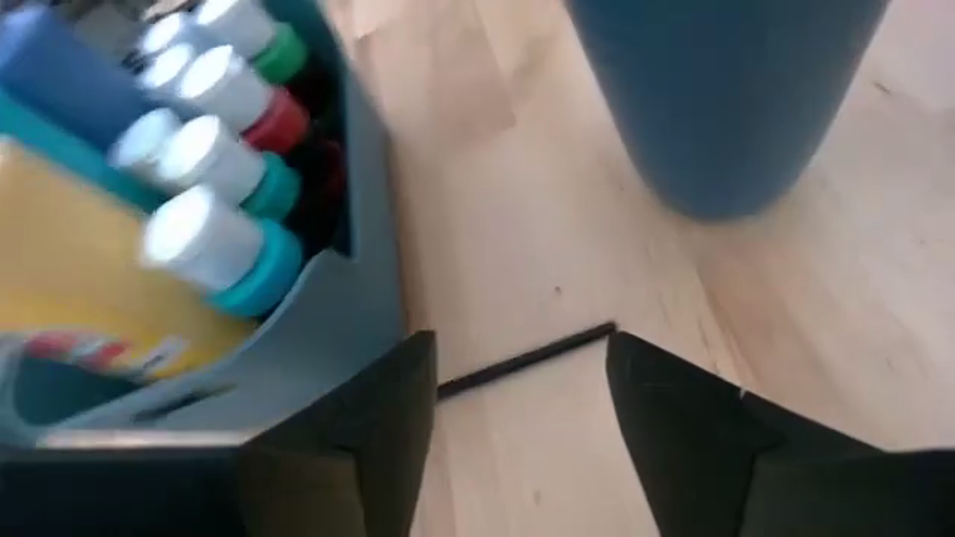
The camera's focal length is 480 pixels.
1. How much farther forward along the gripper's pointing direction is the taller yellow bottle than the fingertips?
Something like 3.0 centimeters.
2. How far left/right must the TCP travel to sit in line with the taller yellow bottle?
It comes to 11.9 centimeters to the left.
